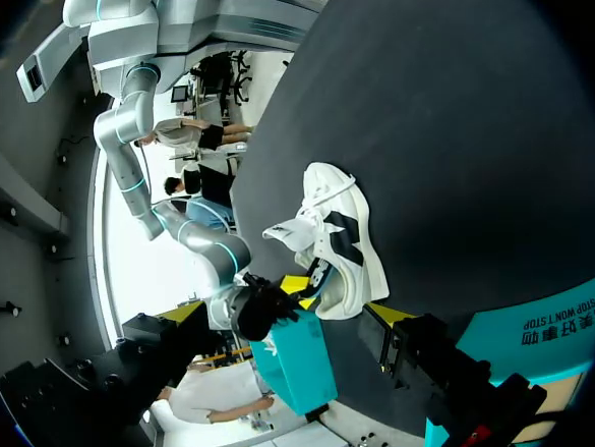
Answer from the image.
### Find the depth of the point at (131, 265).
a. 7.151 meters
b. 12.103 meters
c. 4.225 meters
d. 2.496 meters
d. 2.496 meters

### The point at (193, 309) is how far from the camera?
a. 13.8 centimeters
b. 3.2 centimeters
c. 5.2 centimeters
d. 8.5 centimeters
d. 8.5 centimeters

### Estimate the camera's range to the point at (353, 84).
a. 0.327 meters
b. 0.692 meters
a. 0.327 meters

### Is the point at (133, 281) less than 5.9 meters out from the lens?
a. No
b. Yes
b. Yes

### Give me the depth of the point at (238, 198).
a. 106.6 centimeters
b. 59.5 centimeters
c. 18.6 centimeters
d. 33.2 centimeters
a. 106.6 centimeters

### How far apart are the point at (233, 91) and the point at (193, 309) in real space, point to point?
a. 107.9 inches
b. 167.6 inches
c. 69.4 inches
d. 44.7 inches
b. 167.6 inches

